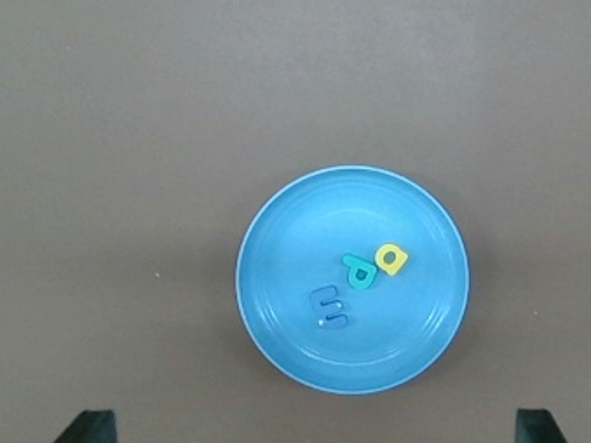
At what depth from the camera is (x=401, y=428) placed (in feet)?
2.02

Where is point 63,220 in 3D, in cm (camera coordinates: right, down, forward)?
(-20.1, -0.2, 61.2)

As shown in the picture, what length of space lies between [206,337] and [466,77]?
0.32 metres

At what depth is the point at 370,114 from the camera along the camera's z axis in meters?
0.58

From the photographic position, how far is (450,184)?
58.1cm

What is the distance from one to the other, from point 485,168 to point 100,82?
0.34m

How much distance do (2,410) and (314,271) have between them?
308mm

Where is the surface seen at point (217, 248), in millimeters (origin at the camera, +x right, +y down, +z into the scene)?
(-67, 23, 605)

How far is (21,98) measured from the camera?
59.9 centimetres

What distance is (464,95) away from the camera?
0.57 m

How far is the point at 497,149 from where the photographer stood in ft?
1.88

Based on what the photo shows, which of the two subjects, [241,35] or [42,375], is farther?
[42,375]

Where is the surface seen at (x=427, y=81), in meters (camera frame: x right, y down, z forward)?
(0.115, -0.121, 0.569)

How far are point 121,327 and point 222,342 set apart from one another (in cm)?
9.0

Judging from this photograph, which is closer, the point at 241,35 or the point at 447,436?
the point at 241,35

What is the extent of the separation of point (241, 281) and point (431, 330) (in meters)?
0.17

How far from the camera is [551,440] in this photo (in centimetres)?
13.1

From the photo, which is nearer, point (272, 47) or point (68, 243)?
point (272, 47)

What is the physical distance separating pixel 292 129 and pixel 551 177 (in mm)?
231

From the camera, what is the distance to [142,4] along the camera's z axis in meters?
0.58

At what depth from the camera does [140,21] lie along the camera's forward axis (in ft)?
1.91
